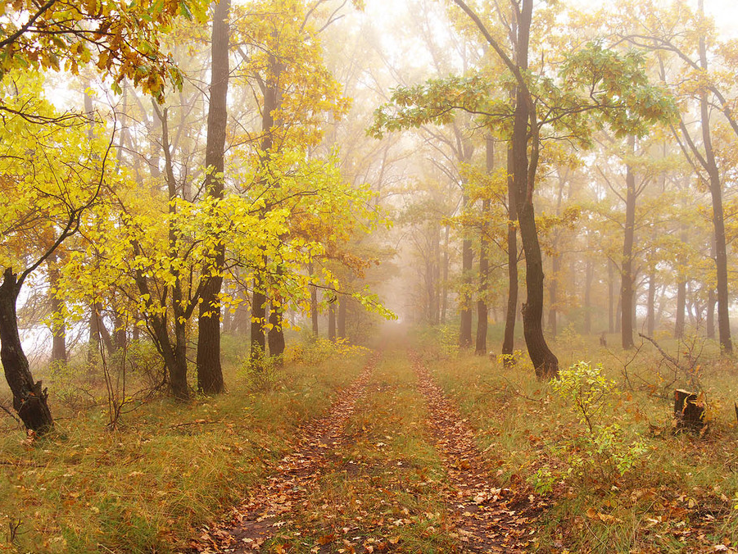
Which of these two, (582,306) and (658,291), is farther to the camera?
(658,291)

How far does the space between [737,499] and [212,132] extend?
386 inches

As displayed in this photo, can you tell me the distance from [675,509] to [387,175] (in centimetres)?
2431

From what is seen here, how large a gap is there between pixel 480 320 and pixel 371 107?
517 inches

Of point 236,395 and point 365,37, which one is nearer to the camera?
point 236,395

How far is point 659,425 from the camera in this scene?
5.76 meters

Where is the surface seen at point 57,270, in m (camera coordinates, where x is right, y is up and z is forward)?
(-7.15, 0.16, 9.60)

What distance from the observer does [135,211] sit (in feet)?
27.7

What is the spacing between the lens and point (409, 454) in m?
6.17

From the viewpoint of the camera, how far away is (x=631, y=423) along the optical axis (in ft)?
19.6

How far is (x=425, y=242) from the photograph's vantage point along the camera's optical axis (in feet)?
111

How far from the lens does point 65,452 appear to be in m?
5.16

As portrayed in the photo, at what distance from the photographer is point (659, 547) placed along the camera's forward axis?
3420 millimetres

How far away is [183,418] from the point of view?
6.94 meters

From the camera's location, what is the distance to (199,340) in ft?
29.0

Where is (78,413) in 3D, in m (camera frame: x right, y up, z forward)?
(-4.99, -2.34, 7.18)

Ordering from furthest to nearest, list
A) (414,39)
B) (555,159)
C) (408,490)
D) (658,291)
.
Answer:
1. (658,291)
2. (414,39)
3. (555,159)
4. (408,490)

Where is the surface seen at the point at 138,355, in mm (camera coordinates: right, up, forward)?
(-5052, -1718, 9205)

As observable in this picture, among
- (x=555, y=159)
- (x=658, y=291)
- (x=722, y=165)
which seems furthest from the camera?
(x=658, y=291)

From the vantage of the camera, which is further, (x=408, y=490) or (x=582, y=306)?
(x=582, y=306)

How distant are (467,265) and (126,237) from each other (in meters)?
14.4

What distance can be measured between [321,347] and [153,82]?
1265cm

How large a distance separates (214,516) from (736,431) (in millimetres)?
6226
